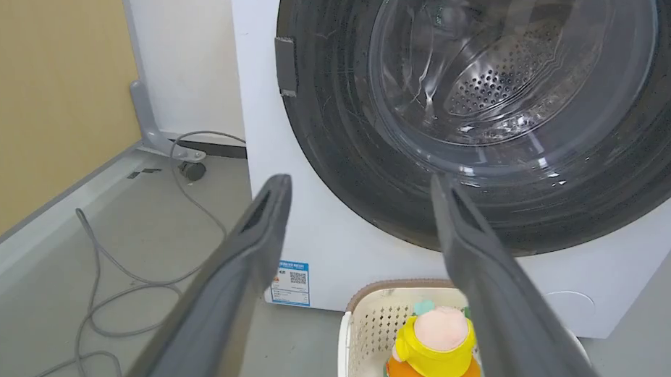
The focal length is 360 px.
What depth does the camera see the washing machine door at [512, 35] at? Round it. The camera is 40 centimetres from the washing machine door at [512, 35].
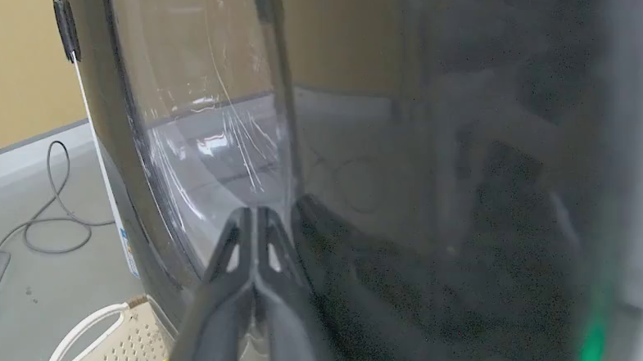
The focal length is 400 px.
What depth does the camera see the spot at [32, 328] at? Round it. The camera is 60 centimetres from the spot at [32, 328].
